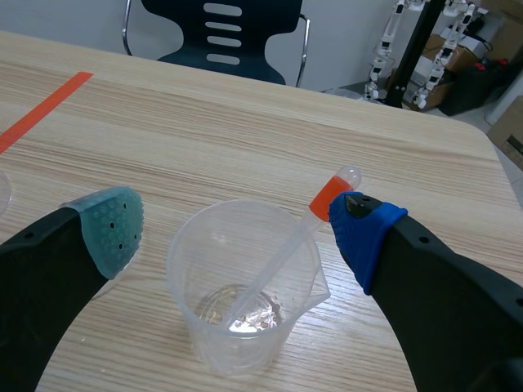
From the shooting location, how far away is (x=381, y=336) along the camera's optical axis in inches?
9.16

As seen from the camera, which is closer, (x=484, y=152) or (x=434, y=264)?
(x=434, y=264)

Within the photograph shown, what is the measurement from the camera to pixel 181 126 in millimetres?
362

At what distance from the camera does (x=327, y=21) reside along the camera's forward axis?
137.8 cm

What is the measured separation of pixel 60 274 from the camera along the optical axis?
8.7 centimetres

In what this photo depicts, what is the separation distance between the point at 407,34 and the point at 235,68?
94.6cm

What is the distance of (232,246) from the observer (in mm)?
207

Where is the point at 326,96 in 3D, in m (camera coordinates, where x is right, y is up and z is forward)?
(0.082, 0.135, 0.439)

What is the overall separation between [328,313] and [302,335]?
27mm

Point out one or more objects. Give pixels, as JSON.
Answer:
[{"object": "dropper", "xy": [286, 254]}, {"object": "clear plastic beaker", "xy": [241, 286]}]

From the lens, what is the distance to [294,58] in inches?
55.02

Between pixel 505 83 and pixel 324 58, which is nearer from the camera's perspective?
pixel 324 58

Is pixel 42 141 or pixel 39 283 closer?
pixel 39 283

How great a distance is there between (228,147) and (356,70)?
60.41 inches

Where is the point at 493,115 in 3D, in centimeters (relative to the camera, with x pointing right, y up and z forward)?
(124.4, 43.1, 172.4)

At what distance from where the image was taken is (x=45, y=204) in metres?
0.276

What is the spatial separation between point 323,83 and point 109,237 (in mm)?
1687

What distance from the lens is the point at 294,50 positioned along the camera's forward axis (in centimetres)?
137.1
